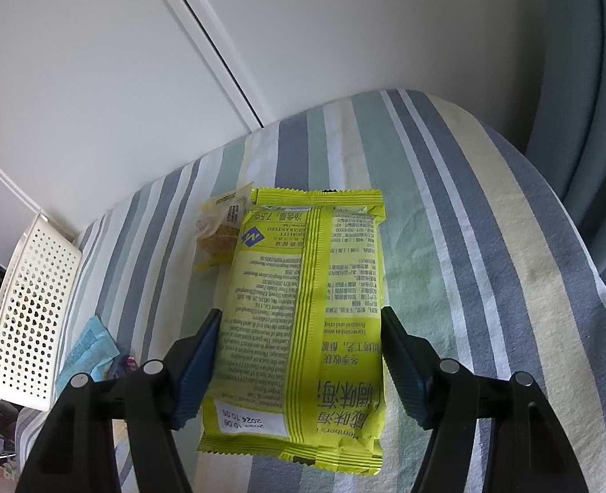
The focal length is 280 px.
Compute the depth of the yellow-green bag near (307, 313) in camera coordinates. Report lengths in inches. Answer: 4.1
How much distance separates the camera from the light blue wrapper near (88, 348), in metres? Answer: 0.193
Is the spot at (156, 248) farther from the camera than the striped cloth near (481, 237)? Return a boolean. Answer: True
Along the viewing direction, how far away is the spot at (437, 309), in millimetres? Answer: 132
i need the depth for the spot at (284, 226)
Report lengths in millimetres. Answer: 124
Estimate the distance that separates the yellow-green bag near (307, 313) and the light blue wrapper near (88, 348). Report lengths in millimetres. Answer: 238
